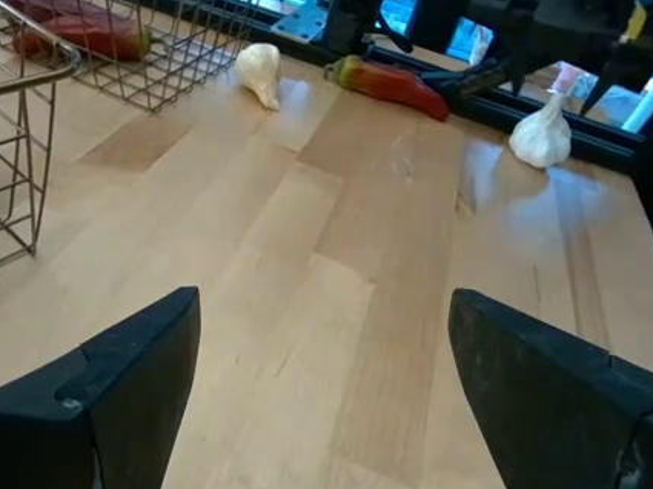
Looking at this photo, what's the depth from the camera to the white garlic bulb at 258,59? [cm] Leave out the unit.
49.0
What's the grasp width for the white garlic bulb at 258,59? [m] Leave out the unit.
0.040
